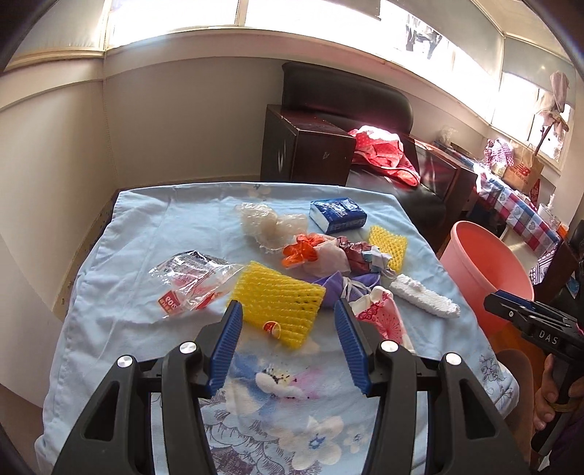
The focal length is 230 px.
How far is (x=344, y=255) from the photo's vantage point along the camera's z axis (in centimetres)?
24.1

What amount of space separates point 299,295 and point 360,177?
0.744 meters

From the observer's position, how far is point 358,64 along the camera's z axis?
3.064 feet

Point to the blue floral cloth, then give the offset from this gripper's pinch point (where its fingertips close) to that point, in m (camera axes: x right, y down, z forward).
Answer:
(120, 219), offset (-0.251, -0.077, 0.134)

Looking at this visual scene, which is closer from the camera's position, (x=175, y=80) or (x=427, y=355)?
(x=427, y=355)

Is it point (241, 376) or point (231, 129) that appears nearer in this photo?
point (241, 376)

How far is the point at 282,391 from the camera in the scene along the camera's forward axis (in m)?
0.156

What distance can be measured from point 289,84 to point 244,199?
2.871 ft

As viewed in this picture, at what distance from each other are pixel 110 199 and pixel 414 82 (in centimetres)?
209.8

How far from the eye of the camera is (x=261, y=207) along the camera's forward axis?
281 millimetres

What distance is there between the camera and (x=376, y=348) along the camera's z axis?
2.96 inches

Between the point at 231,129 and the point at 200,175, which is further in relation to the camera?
the point at 200,175

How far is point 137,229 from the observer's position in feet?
0.895

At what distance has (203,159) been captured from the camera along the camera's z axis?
46.91 inches

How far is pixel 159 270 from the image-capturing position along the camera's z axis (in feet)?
0.572

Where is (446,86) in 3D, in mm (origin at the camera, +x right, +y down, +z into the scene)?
(1220, -1261, 1081)

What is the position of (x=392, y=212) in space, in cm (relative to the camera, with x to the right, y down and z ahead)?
(19.2, -6.7, 38.9)

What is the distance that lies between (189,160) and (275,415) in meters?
1.348
